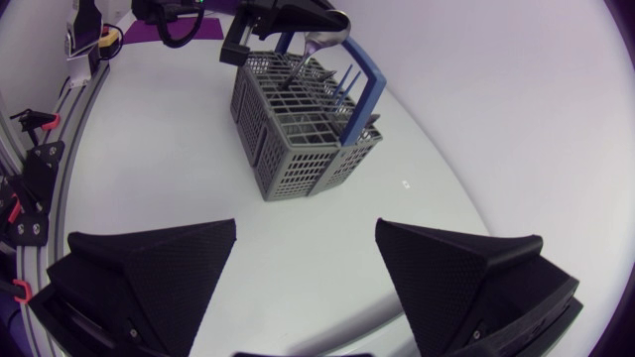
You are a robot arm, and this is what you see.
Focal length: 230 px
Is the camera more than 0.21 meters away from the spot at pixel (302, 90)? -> yes
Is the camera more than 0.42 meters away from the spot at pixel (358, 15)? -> yes
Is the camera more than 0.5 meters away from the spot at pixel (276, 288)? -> no
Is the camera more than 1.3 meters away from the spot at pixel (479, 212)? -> no
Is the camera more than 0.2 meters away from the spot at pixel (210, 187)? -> yes
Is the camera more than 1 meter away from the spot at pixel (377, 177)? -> no
